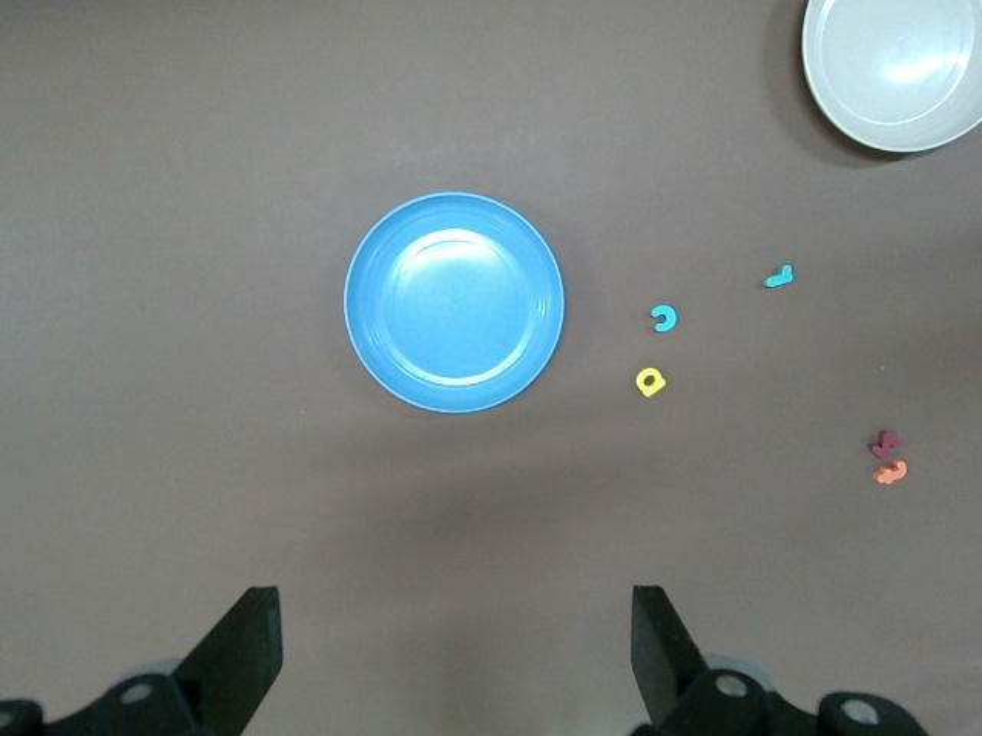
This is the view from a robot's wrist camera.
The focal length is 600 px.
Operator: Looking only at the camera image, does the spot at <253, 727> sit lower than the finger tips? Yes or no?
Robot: Yes.
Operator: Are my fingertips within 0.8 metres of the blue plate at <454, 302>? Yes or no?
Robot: Yes.
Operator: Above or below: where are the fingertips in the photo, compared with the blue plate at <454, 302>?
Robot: Below.
